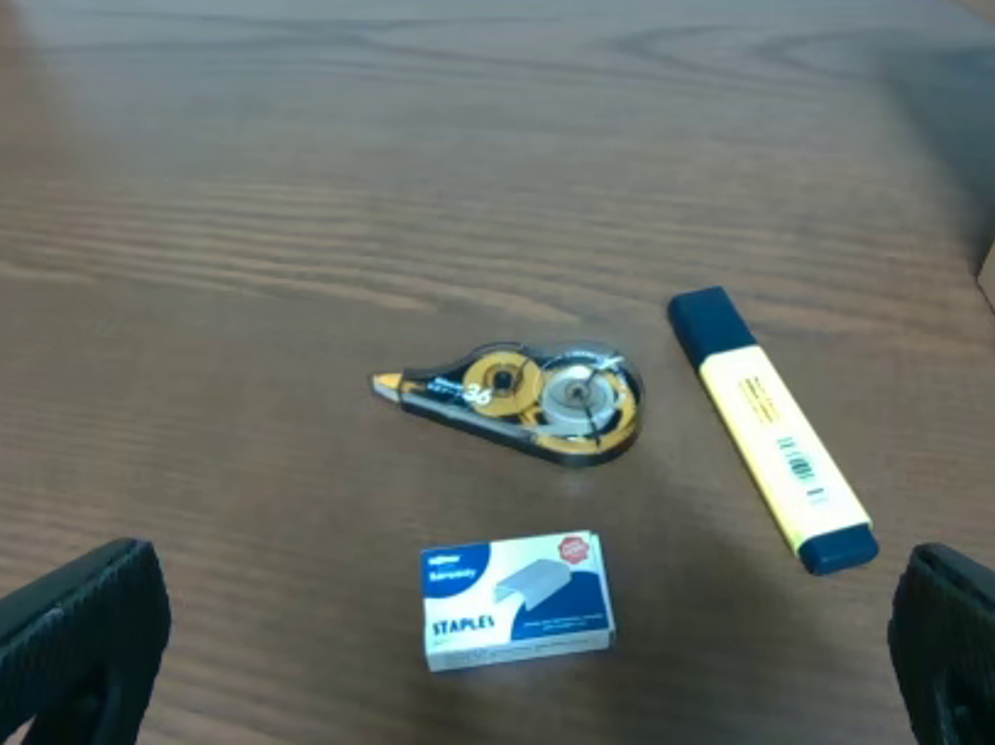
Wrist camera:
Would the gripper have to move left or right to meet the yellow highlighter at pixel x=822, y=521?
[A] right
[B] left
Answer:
[A] right
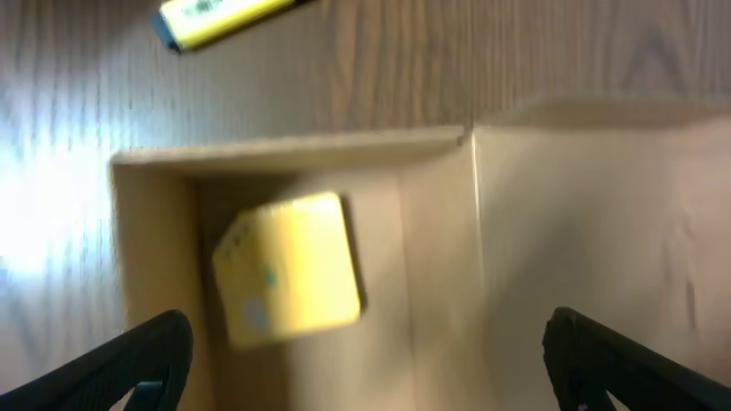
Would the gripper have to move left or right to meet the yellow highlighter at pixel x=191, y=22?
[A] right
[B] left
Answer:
[B] left
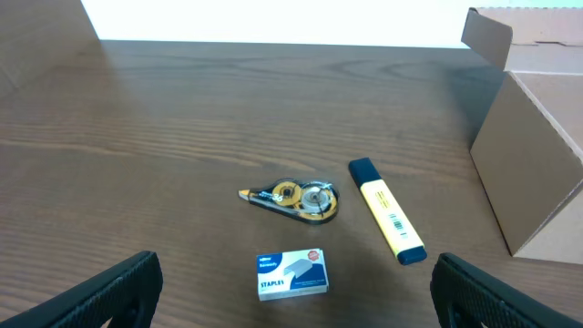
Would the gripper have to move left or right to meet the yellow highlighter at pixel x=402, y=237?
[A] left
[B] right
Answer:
[B] right
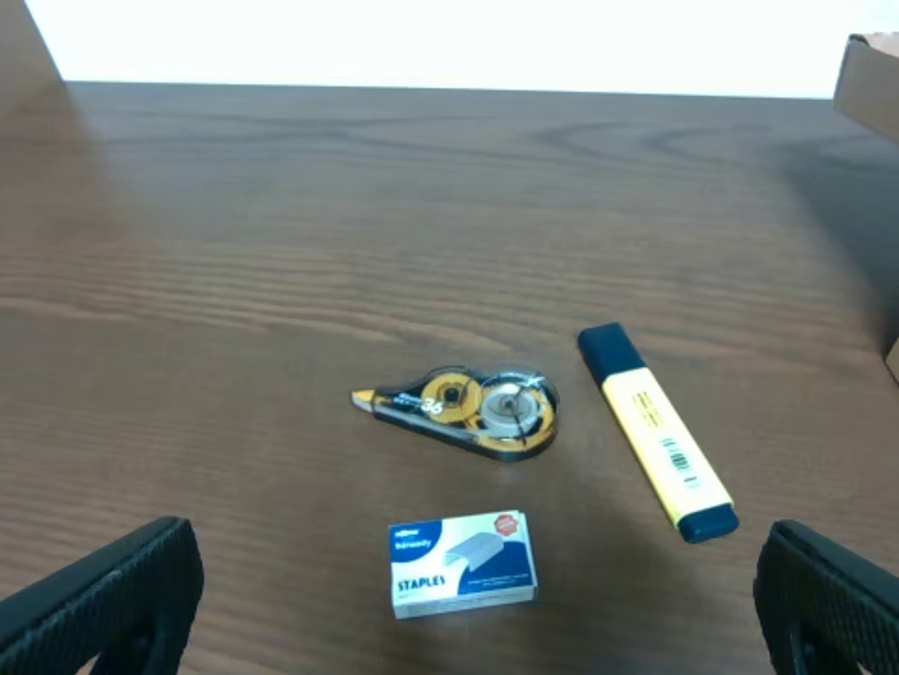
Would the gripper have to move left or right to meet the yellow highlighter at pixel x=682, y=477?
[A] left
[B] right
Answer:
[B] right
